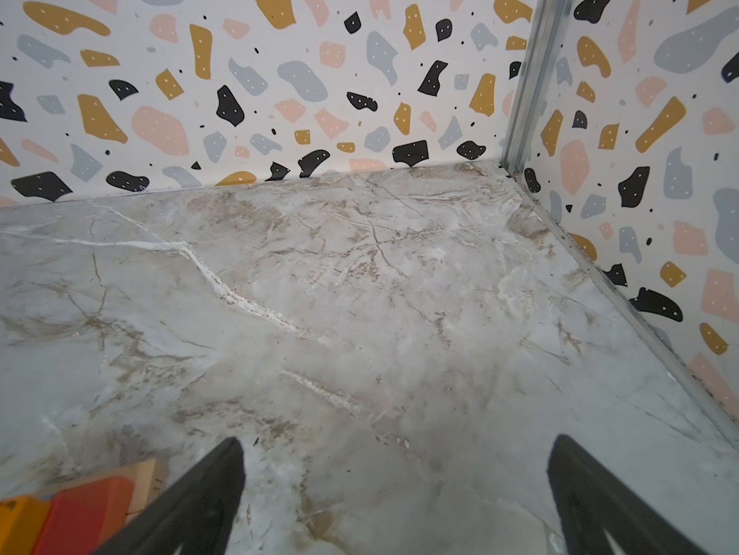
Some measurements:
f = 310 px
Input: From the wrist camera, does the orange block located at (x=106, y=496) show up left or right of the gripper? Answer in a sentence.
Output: The orange block located at (x=106, y=496) is positioned to the gripper's left.
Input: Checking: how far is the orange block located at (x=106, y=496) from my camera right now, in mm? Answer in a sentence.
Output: The estimated depth of the orange block located at (x=106, y=496) from the camera is 160 millimetres.
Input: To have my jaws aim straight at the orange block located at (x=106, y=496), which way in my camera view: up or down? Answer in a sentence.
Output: In the camera picture, the jaws need to travel toward the orange block located at (x=106, y=496) by going down.
